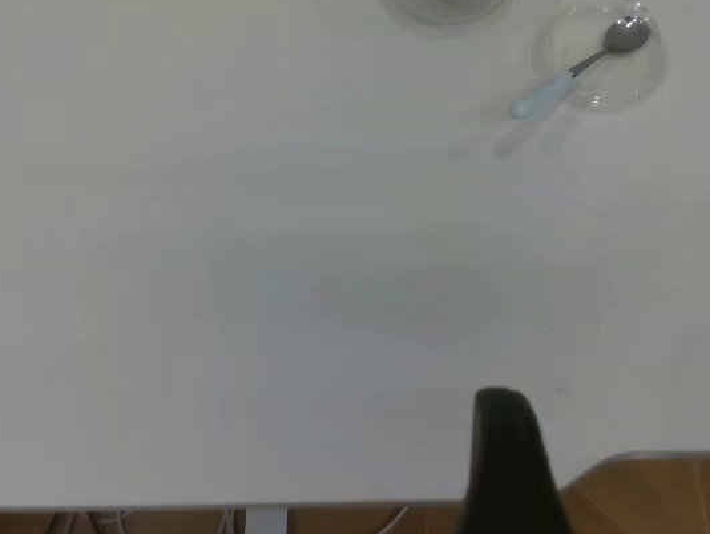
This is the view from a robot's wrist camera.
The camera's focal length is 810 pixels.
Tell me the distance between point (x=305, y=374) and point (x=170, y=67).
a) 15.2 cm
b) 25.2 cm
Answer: b
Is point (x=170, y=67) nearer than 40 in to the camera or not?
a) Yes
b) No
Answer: a
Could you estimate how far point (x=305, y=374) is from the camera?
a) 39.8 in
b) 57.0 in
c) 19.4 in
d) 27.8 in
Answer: c
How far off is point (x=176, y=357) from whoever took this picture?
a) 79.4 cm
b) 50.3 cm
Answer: b
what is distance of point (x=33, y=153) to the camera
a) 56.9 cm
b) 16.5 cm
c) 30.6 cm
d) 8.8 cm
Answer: a
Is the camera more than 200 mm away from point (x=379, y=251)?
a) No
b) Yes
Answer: b
